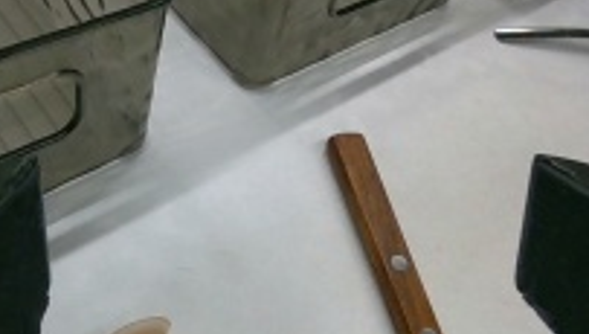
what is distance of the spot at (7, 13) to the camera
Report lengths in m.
0.265m

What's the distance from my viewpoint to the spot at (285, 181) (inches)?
10.0in

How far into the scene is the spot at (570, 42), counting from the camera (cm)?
36.5cm

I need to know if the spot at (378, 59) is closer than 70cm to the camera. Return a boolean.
true

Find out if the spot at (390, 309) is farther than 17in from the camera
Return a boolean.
false

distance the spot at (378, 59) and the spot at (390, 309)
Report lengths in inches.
5.3in

